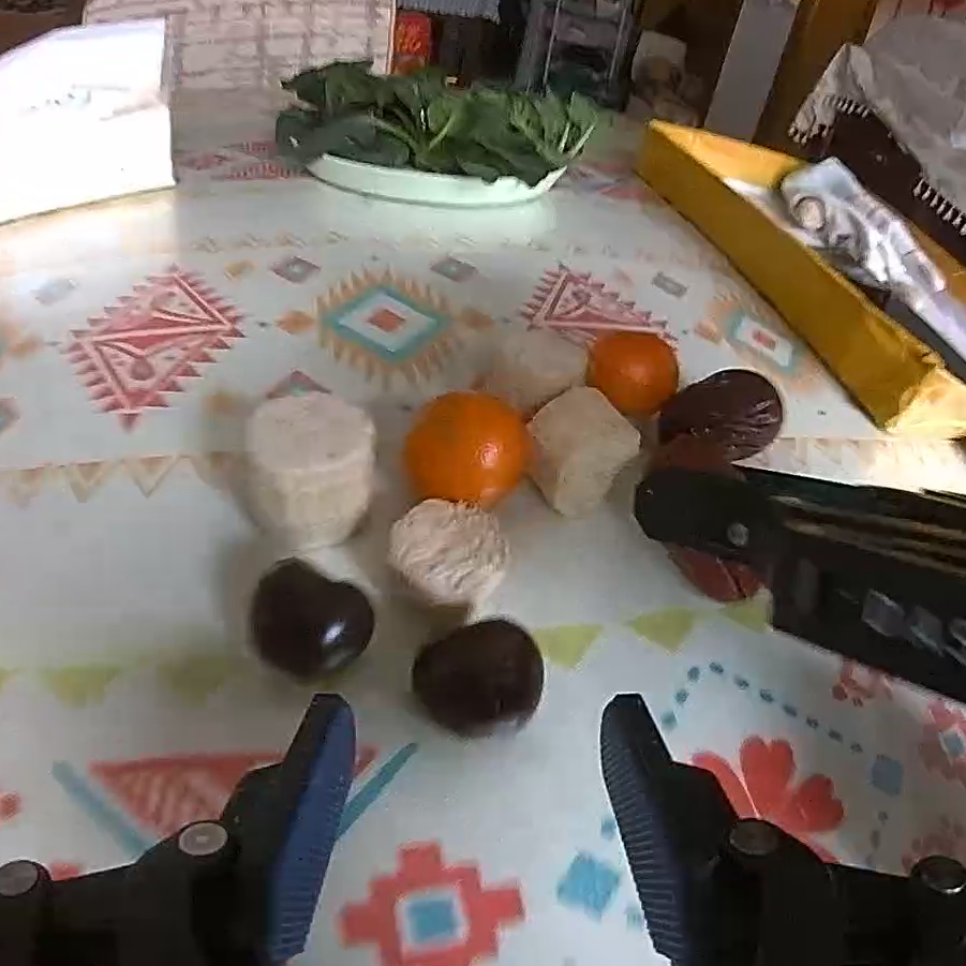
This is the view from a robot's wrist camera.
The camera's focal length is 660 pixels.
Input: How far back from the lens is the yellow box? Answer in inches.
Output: 10.0 inches
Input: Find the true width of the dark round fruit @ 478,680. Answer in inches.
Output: 1.1 inches
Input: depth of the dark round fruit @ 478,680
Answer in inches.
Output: 5.2 inches
